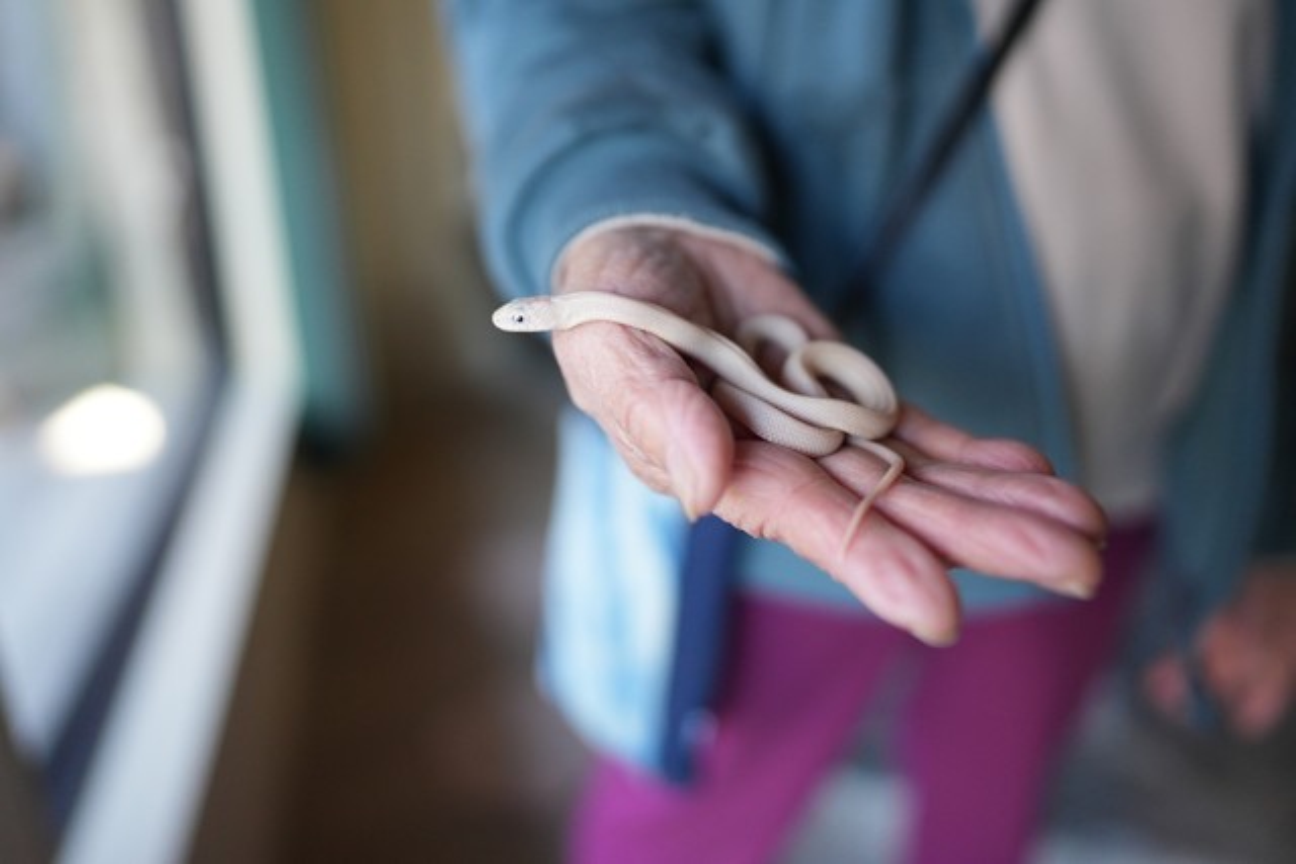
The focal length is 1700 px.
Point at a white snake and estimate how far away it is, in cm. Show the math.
Position in the image: (748, 381)
Opposite edges: (505, 304), (889, 429)
Apparent size = √((889 − 505)² + (429 − 304)²) = 404 px
Actual size ≈ 10.5 cm
Depth = focal length × actual size ÷ apparent size = 1700 × 10.5 ÷ 404 = 44.2 cm
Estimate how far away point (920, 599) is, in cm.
36.3
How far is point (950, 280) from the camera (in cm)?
51.5
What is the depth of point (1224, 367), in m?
0.567
